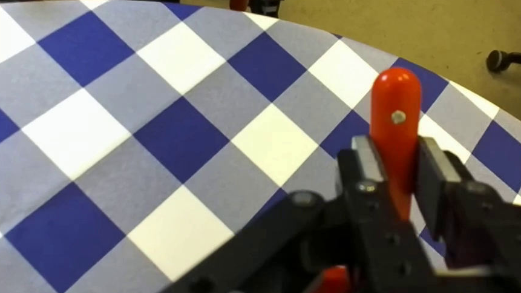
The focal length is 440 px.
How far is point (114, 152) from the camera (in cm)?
26.3
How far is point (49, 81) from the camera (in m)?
0.271
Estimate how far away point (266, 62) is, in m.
0.320
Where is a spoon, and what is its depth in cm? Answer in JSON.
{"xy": [396, 102], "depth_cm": 16.1}
